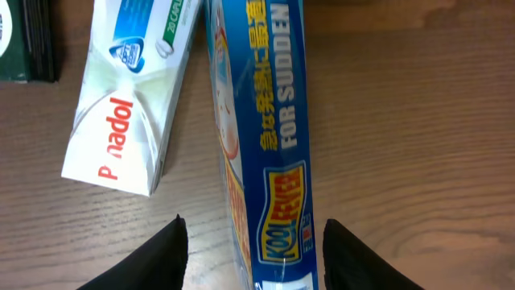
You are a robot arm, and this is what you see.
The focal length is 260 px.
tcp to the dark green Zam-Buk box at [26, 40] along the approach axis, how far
0.073 metres
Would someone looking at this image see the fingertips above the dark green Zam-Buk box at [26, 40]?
no
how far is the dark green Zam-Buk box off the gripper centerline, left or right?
left 0.120 metres
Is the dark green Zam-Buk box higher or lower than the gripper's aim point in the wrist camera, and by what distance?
up 0.064 metres
